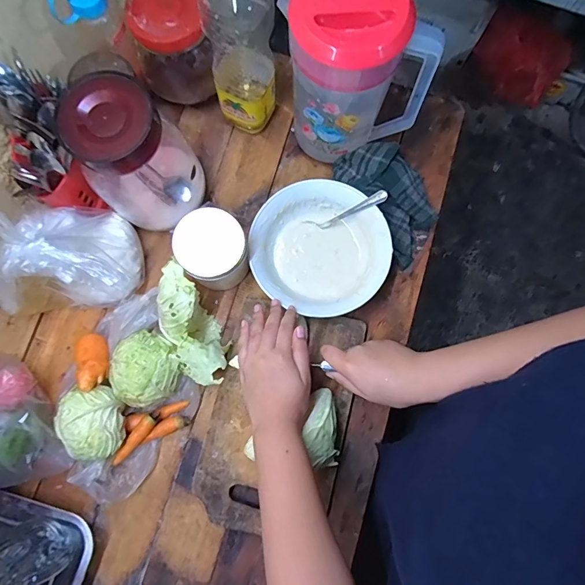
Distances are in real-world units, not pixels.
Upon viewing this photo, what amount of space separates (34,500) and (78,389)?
0.507 feet

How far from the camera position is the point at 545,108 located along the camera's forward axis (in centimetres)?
145.7

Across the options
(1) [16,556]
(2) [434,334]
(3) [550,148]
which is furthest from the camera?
(3) [550,148]

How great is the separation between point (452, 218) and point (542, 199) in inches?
13.22

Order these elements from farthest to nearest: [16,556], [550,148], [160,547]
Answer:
[550,148] → [160,547] → [16,556]

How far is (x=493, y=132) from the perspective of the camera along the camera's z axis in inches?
56.90

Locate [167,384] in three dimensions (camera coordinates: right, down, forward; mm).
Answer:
(-160, 118, 504)

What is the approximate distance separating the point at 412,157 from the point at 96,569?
73.0 centimetres

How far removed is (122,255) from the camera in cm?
53.3

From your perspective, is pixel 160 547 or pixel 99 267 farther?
pixel 160 547

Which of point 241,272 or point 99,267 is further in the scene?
point 241,272

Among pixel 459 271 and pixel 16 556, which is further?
pixel 459 271

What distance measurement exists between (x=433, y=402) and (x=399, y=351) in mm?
64

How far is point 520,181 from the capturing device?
55.24 inches

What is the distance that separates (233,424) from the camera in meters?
0.53

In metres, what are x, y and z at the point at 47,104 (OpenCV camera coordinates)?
(-0.285, -0.219, 0.460)

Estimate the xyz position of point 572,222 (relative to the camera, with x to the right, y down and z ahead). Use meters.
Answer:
(0.980, -0.246, 1.380)

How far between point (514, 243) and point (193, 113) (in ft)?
3.89

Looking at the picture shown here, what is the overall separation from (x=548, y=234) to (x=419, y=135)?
1.02 m

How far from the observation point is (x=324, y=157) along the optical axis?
1.903ft

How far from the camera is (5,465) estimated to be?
45.3 cm

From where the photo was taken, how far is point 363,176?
558 mm

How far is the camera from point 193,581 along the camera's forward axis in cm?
50.8
